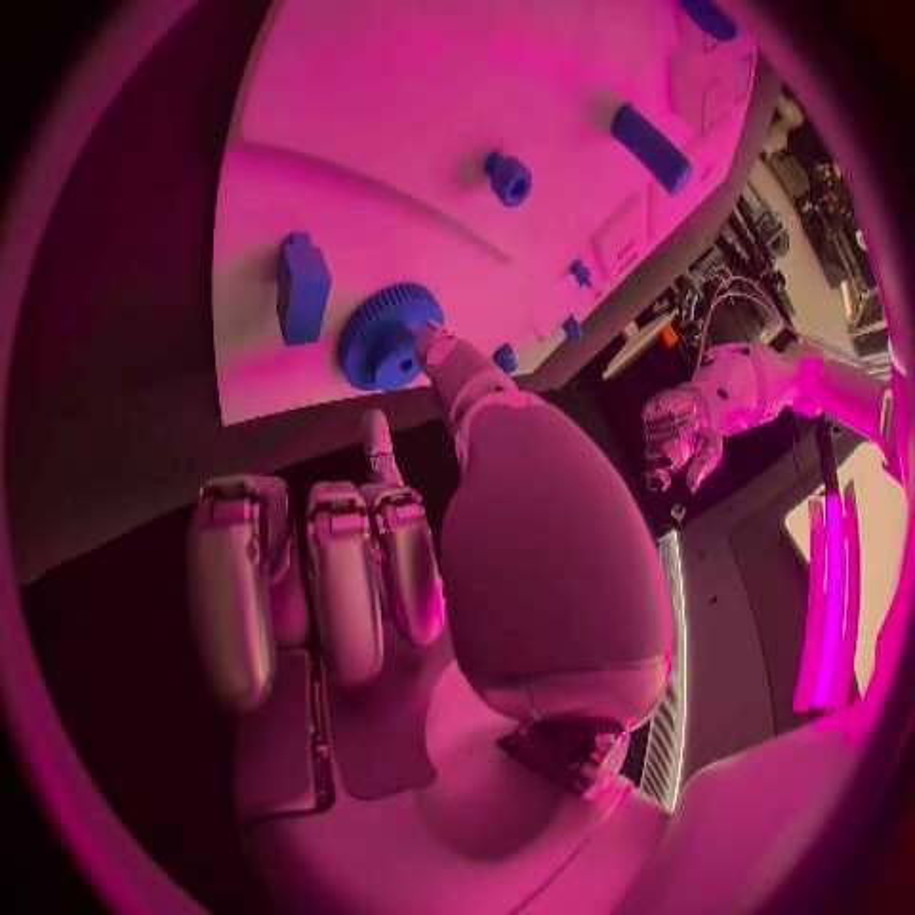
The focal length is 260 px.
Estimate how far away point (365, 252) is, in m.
0.087
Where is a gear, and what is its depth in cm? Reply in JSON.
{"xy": [391, 334], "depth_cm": 11.6}
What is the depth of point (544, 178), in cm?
8.6
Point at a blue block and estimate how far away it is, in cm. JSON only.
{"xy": [304, 286], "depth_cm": 5.9}
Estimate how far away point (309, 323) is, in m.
0.069
